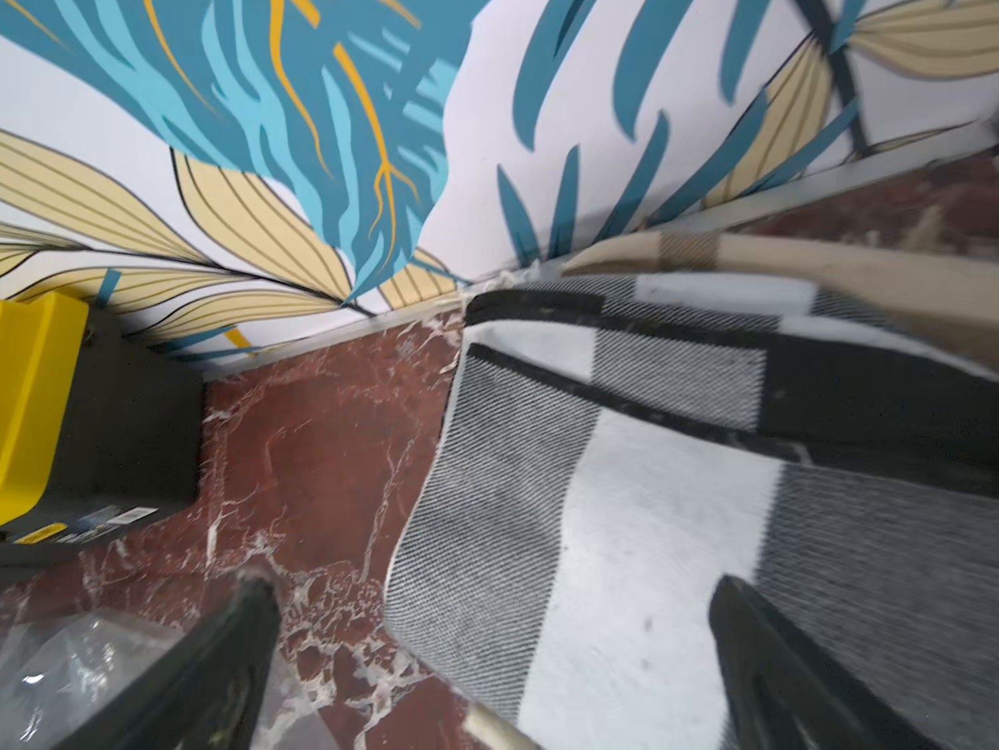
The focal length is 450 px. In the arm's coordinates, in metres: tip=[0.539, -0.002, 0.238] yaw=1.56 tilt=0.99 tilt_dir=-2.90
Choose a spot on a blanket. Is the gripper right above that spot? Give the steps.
Blanket: pixel (658, 504)
Going straight down, the gripper lands at: (590, 600)
Offset right in the image ≈ 0.033 m
Offset up in the image ≈ 0.033 m
Image right, in the arm's axes = (cos(yaw), sin(yaw)) = (cos(1.56), sin(1.56)) = (0.011, 1.000)
Image up, in the arm's axes = (-sin(yaw), cos(yaw)) = (-1.000, 0.011)
Move = offset right · image right + offset up · image up = 0.033 · (0.011, 1.000) + 0.033 · (-1.000, 0.011) = (-0.033, 0.033) m
New position = tip + move = (0.539, -0.002) + (-0.033, 0.033) = (0.506, 0.031) m
Distance to move = √((-0.033)² + 0.033²) = 0.047 m
Lined up (within 0.02 m)? 0.047 ≥ 0.02, so no
